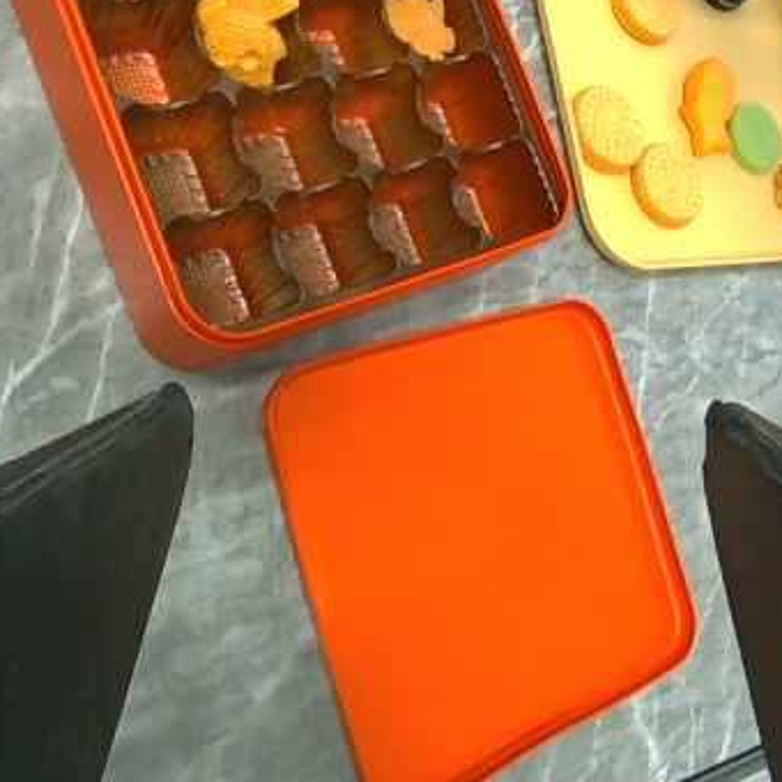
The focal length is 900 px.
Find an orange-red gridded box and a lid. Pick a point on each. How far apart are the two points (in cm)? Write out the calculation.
Orange-red gridded box: at (173, 332), depth: about 31.3 cm
Lid: at (491, 566), depth: about 40.0 cm
Difference in the image plane: about 15.4 cm
Depth difference = 40.0 - 31.3 = 8.7 cm
Distance = sqrt(difference in the image plane^2 + depth difference^2) = sqrt(15.4^2 + 8.7^2) = 17.7 cm
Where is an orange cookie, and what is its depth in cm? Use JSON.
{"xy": [645, 3], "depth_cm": 52.7}
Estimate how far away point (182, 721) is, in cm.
32.1
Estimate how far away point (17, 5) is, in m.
0.339
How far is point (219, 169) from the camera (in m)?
0.360
